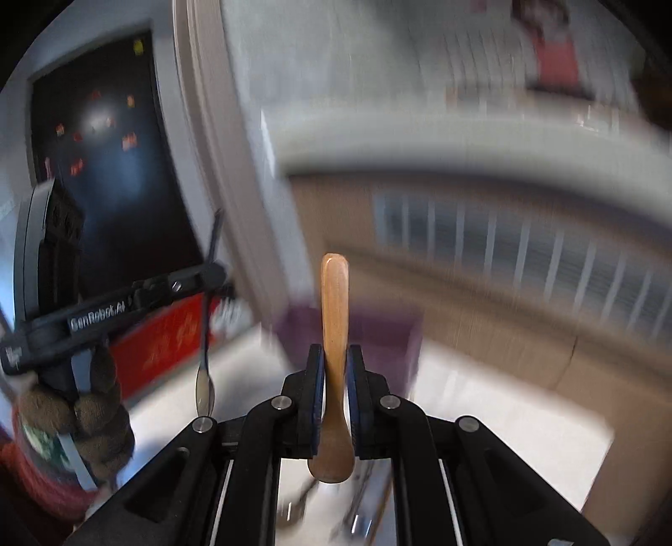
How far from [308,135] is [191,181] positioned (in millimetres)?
1484

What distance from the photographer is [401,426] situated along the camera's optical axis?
0.066m

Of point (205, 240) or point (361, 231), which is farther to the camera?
point (205, 240)

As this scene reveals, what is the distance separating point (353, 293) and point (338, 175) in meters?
0.215

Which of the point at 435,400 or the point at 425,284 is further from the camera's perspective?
the point at 425,284

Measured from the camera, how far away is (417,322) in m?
0.285

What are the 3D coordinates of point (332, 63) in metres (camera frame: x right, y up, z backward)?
(-0.006, 0.484, -0.412)

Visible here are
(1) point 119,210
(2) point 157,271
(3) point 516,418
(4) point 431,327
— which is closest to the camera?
(3) point 516,418

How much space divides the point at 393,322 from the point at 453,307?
86 mm

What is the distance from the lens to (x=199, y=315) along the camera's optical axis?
59.36 inches

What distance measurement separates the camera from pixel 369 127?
0.248m

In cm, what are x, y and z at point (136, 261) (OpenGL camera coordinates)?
(-138.9, 16.3, -141.3)

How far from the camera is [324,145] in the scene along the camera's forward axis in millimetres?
314

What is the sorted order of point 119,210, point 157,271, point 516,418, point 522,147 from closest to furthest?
point 522,147 → point 516,418 → point 119,210 → point 157,271

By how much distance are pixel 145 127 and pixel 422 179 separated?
6.022 ft

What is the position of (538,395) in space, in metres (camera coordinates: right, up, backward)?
(0.275, -0.150, -0.244)

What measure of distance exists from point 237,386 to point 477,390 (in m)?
0.359

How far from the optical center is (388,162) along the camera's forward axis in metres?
0.284

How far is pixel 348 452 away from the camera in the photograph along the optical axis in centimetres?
10.5

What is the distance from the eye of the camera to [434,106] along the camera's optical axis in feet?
0.597

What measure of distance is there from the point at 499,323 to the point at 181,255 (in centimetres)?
188.3

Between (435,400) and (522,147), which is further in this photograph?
(435,400)

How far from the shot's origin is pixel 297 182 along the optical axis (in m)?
0.442
